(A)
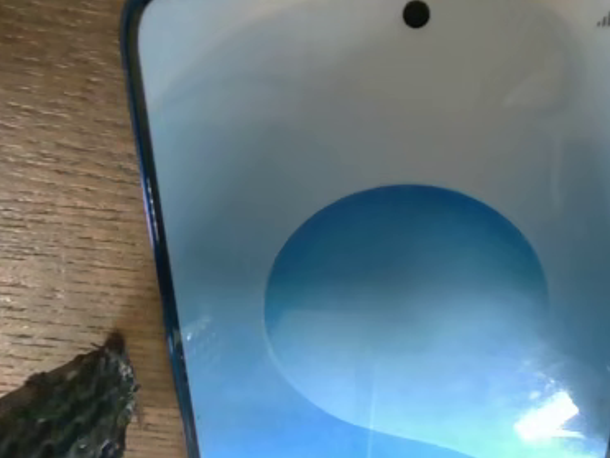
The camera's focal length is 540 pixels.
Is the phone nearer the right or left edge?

right

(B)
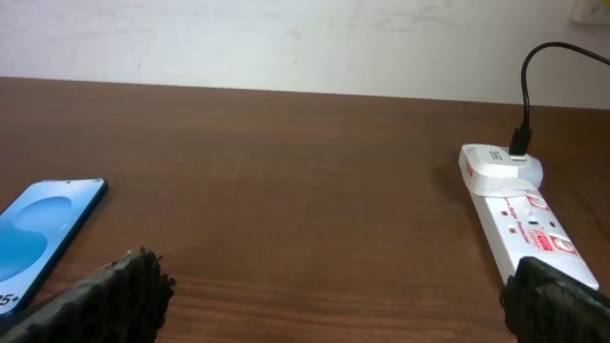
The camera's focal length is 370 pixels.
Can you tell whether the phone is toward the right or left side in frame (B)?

left

